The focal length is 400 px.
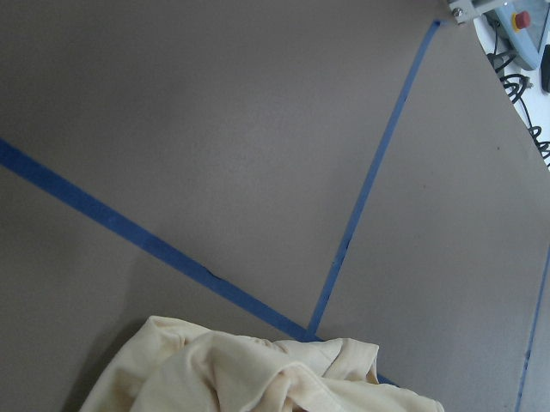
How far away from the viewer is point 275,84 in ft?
0.934

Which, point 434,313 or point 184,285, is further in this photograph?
point 434,313

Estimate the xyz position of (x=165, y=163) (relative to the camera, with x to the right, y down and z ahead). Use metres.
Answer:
(-0.064, -0.026, 0.232)

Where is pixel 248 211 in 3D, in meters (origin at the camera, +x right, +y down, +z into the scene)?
(-0.018, 0.002, 0.267)

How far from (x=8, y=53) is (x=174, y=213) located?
0.367ft

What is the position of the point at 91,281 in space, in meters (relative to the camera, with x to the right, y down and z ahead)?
(-0.095, 0.037, 0.206)

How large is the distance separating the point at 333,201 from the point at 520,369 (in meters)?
0.409

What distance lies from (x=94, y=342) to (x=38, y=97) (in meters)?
0.126

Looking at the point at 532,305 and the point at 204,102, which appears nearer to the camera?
the point at 204,102

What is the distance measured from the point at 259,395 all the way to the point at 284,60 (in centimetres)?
22.2

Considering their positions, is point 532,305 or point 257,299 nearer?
point 257,299

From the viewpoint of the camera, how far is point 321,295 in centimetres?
30.7

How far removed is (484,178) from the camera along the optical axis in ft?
1.562

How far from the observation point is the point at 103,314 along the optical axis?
0.209 m

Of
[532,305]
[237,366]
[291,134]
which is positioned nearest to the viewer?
[237,366]

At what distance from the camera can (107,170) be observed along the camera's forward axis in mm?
213

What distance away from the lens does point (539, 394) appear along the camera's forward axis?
22.10 inches

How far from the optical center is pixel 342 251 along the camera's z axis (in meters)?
0.322

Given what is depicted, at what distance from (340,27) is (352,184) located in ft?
0.429

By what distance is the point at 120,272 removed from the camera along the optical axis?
0.705 ft

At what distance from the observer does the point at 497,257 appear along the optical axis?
19.38 inches

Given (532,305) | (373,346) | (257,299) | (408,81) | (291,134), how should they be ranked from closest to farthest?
(257,299) → (291,134) → (373,346) → (408,81) → (532,305)

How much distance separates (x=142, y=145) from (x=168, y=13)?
82mm
